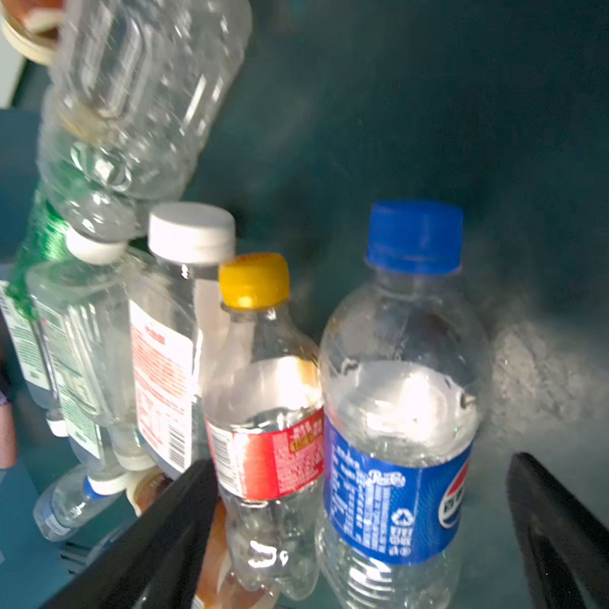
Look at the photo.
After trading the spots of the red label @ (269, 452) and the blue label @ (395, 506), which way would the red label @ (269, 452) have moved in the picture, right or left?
right

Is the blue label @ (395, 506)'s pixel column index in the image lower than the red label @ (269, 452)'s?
no

